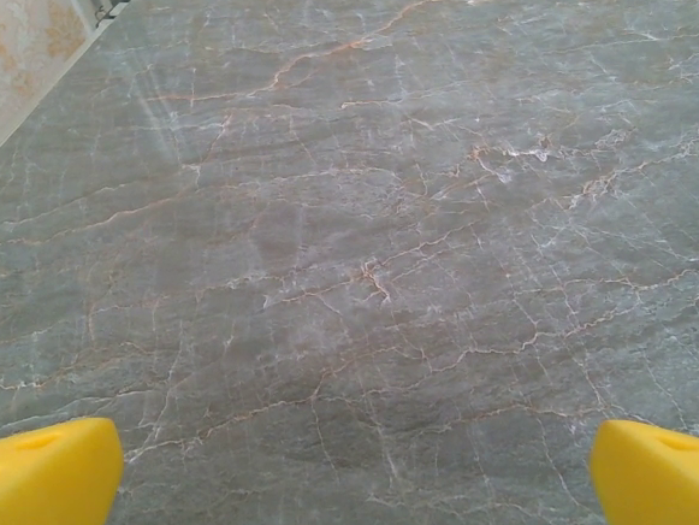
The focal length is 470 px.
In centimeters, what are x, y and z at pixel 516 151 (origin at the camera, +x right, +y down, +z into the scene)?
(8.3, -5.5, 23.6)

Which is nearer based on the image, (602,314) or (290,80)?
(602,314)

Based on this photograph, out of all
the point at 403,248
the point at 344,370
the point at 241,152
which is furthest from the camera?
the point at 241,152

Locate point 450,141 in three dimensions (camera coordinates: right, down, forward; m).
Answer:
(0.052, -0.062, 0.244)

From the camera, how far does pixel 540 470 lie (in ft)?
0.48

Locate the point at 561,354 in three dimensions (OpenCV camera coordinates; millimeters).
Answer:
(76, 33, 168)

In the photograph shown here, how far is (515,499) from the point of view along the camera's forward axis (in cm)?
14.1

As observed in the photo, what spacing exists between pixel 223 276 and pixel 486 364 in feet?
0.37

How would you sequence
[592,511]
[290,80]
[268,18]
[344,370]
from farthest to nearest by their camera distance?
1. [268,18]
2. [290,80]
3. [344,370]
4. [592,511]

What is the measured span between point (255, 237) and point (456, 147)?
4.38 inches

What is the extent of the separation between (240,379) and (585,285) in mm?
138

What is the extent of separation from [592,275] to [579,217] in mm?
31

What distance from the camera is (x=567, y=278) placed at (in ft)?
0.62

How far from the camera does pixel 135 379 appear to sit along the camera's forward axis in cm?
17.5

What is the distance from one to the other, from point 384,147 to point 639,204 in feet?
0.40

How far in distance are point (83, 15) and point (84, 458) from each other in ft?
1.50

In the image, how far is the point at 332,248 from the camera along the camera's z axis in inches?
8.12

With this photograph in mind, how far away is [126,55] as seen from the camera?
0.33m

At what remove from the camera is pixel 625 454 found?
84 mm

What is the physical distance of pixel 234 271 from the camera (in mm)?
203

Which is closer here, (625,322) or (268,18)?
(625,322)

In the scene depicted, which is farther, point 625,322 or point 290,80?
point 290,80

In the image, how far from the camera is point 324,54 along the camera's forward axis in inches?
12.04
